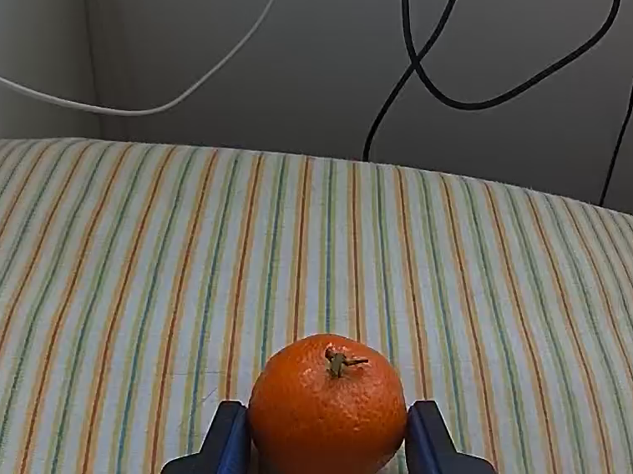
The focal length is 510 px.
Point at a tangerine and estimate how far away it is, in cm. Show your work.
Pixel: (328, 410)
Opposite edges: (252, 423), (404, 399)
Size in pixels = √((404 − 252)² + (423 − 399)²) = 154 px
Real size ≈ 3.4 cm
Depth = focal length × real size ÷ size in pixels = 510 × 3.4 ÷ 154 = 11.3 cm
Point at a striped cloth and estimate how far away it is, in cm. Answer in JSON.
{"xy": [46, 314], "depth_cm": 14.0}
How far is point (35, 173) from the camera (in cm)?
17.8
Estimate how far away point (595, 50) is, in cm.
29.3
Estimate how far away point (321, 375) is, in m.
0.109
